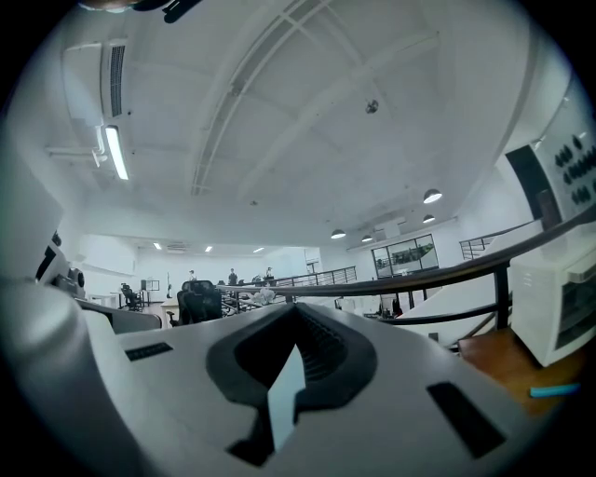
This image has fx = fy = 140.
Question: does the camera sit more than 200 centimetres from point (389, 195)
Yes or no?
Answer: Yes

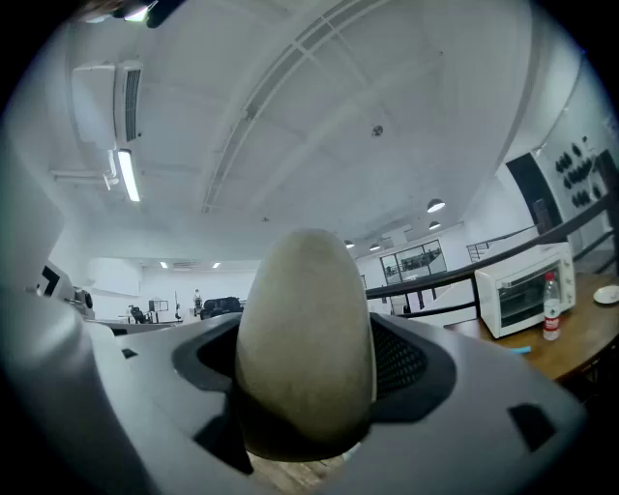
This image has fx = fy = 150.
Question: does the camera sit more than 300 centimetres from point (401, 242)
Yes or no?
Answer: Yes

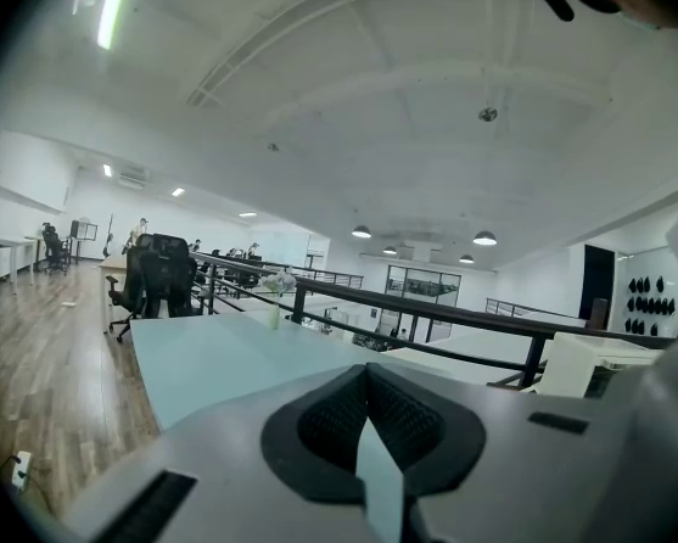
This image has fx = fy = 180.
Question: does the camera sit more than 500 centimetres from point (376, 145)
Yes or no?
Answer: No

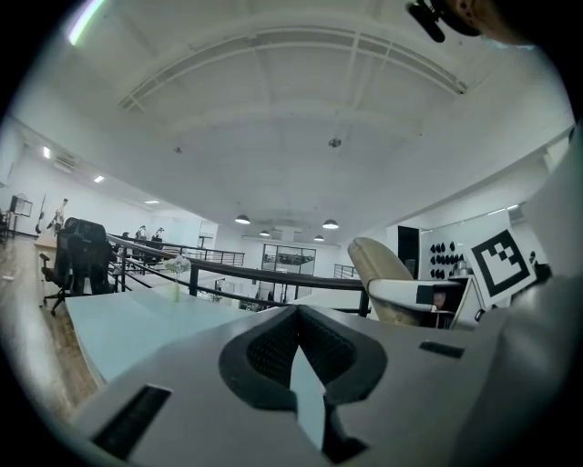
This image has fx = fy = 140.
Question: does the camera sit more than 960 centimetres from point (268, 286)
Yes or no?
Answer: No

